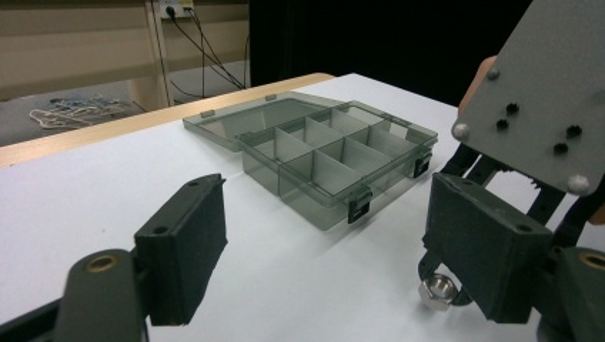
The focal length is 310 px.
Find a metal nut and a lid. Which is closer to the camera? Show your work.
Metal nut: pixel (437, 289), depth ≈ 20.3 cm
Lid: pixel (221, 124), depth ≈ 43.1 cm
Depths: 20.3 < 43.1
Closer: metal nut
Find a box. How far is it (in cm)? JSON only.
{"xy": [330, 151], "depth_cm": 33.2}
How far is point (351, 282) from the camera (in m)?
0.23
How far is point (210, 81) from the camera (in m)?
2.34
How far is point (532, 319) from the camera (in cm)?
22.0
